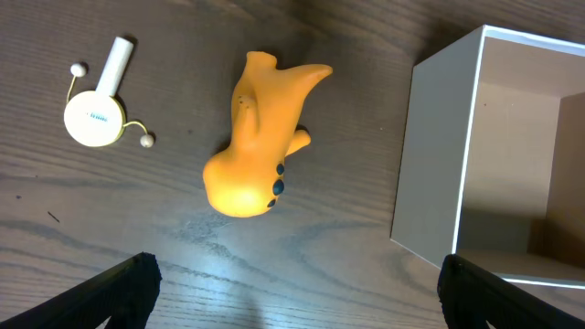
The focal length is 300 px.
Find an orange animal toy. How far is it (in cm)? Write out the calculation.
Location: (244, 169)
Edges: (233, 216), (290, 68)
Size in pixels = √((290 − 233)² + (216 − 68)²) = 159 px
True size ≈ 13.0 cm
Depth = focal length × true size ÷ size in pixels = 300 × 13.0 ÷ 159 = 24.5 cm
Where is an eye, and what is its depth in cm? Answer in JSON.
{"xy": [279, 185], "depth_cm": 24.2}
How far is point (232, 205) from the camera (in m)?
0.240
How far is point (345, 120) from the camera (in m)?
0.308
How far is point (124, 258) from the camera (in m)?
0.282
